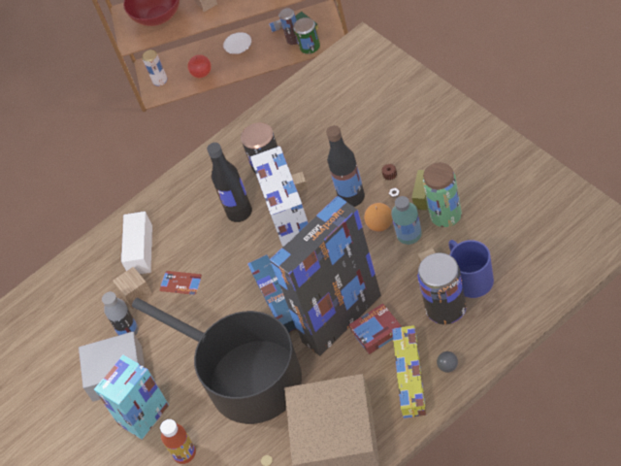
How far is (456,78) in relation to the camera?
14.144 feet

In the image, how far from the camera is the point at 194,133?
439.4 cm

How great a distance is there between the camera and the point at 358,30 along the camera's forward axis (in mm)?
3198

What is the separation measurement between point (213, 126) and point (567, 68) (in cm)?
118.4

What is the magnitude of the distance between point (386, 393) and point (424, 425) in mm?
106

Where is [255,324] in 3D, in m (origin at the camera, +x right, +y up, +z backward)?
(-0.113, -0.188, -2.678)

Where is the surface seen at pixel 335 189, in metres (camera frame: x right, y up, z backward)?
(0.056, 0.097, -2.927)

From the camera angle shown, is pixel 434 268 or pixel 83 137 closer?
pixel 434 268

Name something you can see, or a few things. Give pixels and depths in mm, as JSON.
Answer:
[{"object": "box", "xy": [272, 291], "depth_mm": 2753}]

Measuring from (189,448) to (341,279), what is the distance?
448 millimetres

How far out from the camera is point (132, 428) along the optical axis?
262.5 cm

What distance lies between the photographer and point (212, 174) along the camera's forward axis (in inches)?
110.84

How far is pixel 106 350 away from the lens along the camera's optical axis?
2.719 m

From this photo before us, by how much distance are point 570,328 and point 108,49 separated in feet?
6.602

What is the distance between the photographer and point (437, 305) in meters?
2.607

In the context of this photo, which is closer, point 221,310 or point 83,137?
point 221,310

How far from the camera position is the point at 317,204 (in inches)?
114.68

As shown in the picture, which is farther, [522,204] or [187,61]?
[187,61]
